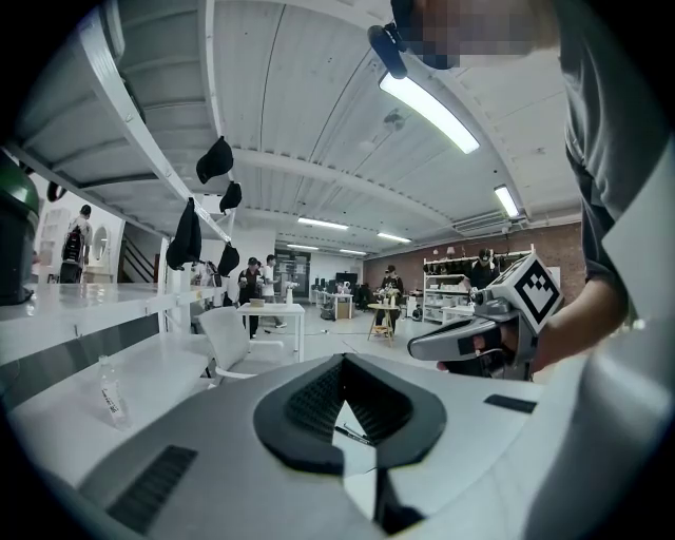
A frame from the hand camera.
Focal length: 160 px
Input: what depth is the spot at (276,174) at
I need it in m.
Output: 2.39 meters.
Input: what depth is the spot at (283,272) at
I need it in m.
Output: 4.58 meters.
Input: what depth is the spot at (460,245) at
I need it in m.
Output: 3.86 meters.
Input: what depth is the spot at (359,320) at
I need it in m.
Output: 4.64 meters.
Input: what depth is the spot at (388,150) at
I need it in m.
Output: 1.81 meters.
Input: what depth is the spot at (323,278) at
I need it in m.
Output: 4.89 meters.
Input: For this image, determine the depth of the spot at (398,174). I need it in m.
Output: 2.28 meters.
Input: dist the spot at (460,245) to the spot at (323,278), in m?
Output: 4.18 meters.
